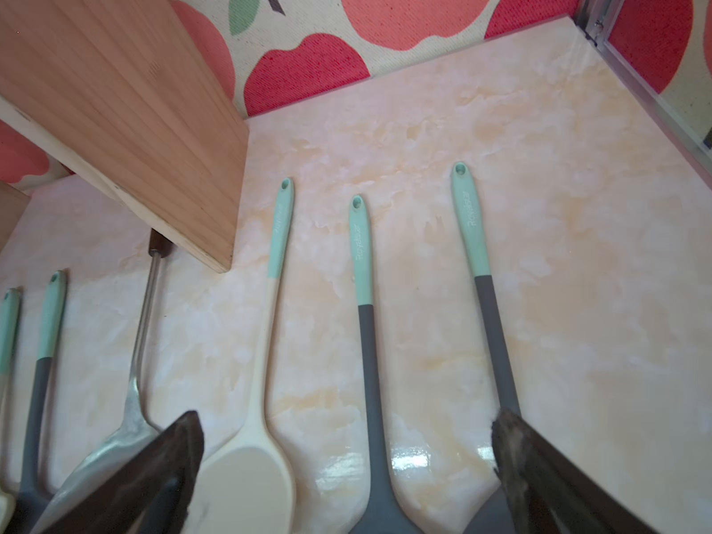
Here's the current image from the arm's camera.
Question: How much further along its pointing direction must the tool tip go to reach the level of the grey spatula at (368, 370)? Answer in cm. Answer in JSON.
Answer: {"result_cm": 9.2}

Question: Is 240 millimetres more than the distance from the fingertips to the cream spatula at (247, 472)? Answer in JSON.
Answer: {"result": true}

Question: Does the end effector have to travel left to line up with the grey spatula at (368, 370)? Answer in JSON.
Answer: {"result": false}

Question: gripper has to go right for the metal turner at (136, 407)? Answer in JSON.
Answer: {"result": false}

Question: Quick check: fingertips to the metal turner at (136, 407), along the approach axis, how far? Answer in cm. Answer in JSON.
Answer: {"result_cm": 11.1}

